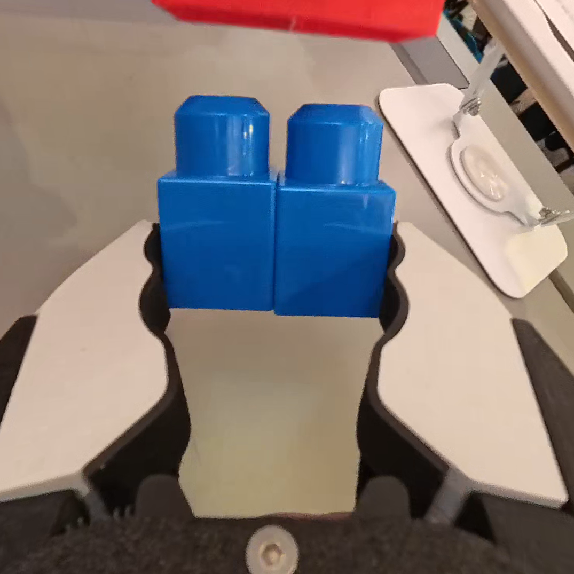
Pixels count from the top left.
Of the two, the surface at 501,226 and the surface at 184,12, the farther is the surface at 501,226.
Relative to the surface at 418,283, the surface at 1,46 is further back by 119 millimeters.
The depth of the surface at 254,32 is 336 millimeters.
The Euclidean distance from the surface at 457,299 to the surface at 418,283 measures 9 millimeters.
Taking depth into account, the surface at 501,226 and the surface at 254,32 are 282 millimeters apart.
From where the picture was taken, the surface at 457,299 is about 96 millimeters away.
